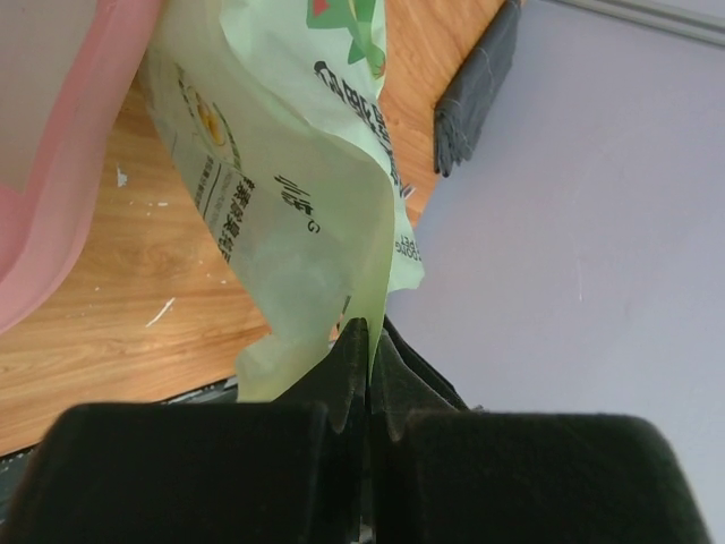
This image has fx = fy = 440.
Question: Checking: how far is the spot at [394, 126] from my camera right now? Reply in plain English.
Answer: Close to 23.3in.

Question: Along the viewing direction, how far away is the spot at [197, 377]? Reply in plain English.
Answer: Roughly 19.4in from the viewpoint.

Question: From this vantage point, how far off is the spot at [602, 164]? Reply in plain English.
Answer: It's about 30.8in away.

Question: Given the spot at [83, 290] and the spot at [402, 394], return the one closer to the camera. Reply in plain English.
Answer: It looks like the spot at [402, 394] is nearer.

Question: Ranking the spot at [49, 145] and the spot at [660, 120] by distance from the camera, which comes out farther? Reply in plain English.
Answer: The spot at [660, 120], it's more distant.

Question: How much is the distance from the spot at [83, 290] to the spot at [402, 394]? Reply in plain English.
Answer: Best guess: 12.4in.

